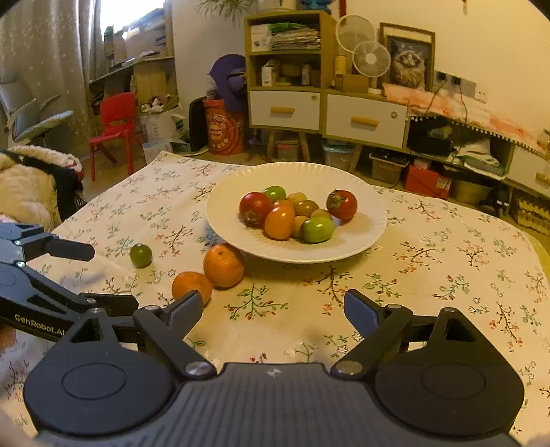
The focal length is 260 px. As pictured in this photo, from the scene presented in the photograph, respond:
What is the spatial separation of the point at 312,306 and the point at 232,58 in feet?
4.613

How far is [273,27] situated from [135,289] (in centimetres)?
121.2

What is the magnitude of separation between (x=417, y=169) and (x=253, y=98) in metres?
0.856

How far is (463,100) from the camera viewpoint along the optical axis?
2.623 feet

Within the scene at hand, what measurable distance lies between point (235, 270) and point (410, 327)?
0.178 metres

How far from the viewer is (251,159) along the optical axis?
1384 millimetres

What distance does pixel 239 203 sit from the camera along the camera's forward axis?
0.323 meters

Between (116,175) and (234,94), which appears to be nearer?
(234,94)

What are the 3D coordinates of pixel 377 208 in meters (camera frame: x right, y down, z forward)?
(0.124, -0.031, 0.285)

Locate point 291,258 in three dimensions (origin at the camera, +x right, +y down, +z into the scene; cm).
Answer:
(1.6, 2.1, 21.9)

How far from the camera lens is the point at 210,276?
0.765 ft

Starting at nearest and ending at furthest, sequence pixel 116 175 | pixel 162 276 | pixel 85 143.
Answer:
pixel 162 276 < pixel 116 175 < pixel 85 143

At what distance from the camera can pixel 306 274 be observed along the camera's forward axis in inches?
9.91

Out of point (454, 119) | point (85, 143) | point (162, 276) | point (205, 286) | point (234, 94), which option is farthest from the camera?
point (85, 143)

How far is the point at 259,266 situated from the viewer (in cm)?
26.8

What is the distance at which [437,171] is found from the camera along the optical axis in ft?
3.222

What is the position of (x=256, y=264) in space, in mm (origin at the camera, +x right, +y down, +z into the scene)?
(-18, 32, 271)

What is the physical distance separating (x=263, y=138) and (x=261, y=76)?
1.131 ft

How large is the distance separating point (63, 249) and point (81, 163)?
6.964ft

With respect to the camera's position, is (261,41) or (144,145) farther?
(144,145)

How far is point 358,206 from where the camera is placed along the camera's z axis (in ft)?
1.005

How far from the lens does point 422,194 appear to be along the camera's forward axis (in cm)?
105.8

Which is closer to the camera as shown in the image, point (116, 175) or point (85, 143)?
point (116, 175)
